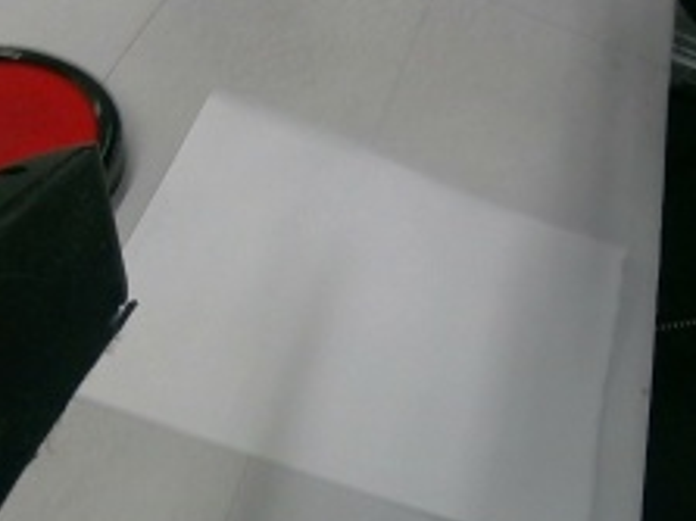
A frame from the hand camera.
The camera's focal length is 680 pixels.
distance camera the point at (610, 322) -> 8.5 inches or so.
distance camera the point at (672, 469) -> 8.6 inches or so.
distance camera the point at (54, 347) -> 3.1 inches or so.
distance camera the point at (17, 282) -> 2.8 inches or so.
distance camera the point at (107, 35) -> 9.5 inches or so.
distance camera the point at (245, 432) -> 7.2 inches or so.
